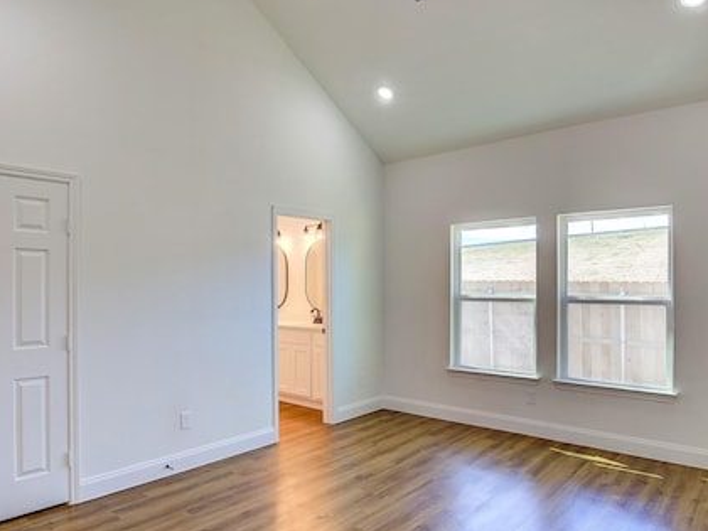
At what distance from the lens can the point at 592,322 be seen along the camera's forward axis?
4830mm

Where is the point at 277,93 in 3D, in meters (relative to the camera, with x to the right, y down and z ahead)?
(-0.73, -1.61, 4.92)

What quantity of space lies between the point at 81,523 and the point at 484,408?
3780mm

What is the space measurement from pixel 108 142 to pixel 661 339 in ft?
15.2

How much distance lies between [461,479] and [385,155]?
366 centimetres

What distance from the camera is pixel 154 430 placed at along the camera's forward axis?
3.86m

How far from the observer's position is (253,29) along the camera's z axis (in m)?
4.69

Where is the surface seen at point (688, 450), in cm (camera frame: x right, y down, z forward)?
(269, 150, 428)

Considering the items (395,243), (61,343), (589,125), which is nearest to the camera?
(61,343)

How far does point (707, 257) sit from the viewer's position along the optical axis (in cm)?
424

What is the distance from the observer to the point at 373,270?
6104 mm

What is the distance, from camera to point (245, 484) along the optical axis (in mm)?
3786

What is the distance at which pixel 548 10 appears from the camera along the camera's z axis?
390cm

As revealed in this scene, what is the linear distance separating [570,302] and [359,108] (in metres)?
2.85

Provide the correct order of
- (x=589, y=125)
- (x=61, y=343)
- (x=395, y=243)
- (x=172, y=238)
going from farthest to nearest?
(x=395, y=243) → (x=589, y=125) → (x=172, y=238) → (x=61, y=343)

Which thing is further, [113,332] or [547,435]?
[547,435]

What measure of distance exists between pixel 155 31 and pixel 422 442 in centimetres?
415

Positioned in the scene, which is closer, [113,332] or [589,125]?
[113,332]

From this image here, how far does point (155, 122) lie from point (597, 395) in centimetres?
439

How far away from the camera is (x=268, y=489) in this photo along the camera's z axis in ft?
12.1

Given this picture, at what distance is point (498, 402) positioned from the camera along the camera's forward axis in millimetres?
5302

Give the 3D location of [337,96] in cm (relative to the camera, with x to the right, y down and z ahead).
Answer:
(-18, -174, 544)
